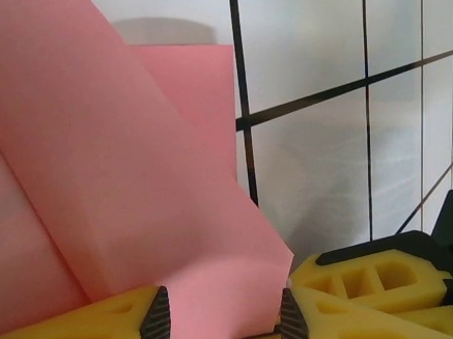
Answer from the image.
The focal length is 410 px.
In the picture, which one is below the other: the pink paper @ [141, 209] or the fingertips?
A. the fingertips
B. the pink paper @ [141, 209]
A
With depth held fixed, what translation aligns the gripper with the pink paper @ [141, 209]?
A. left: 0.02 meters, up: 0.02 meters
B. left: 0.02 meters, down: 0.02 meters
A
